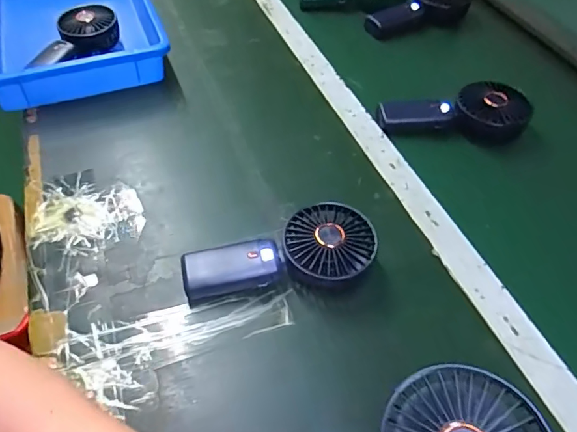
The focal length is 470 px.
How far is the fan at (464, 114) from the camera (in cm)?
59.0
